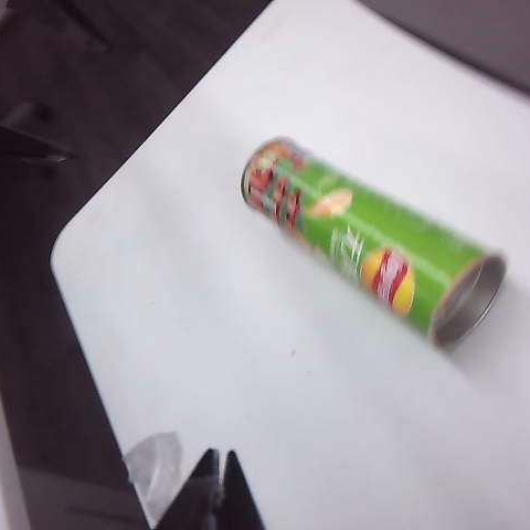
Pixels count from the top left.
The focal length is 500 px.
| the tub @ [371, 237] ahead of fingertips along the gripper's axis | 23.0 centimeters. |
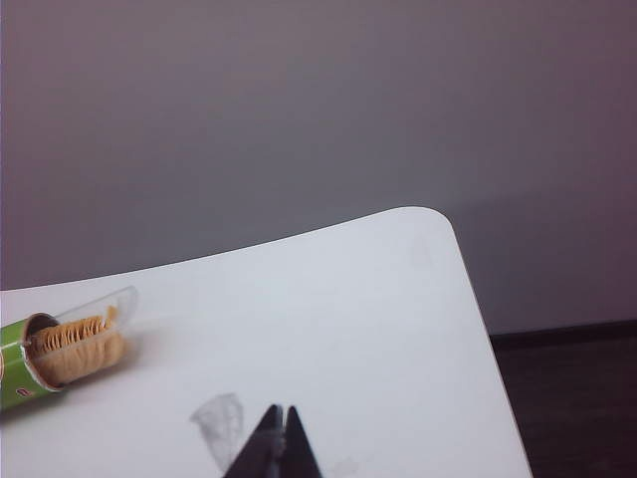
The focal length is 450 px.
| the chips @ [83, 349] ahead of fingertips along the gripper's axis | 19.8 centimeters. |
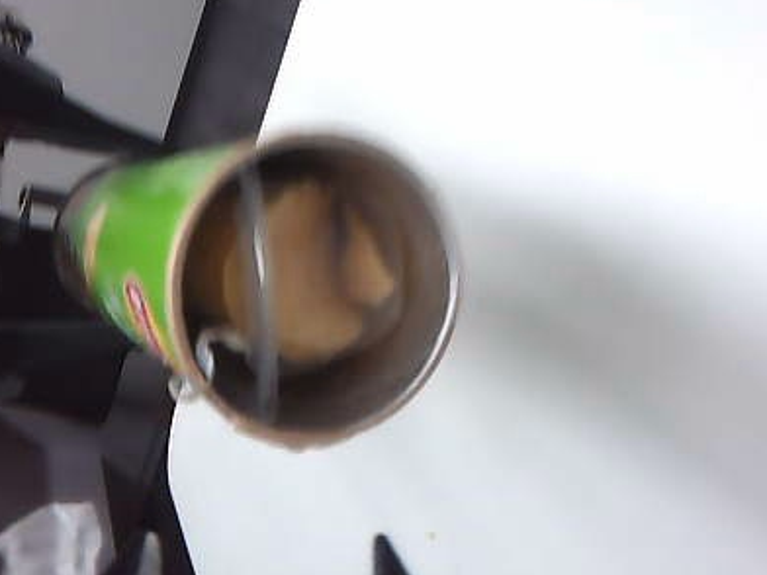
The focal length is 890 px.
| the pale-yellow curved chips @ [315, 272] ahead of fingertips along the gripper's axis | 10.7 centimeters. |
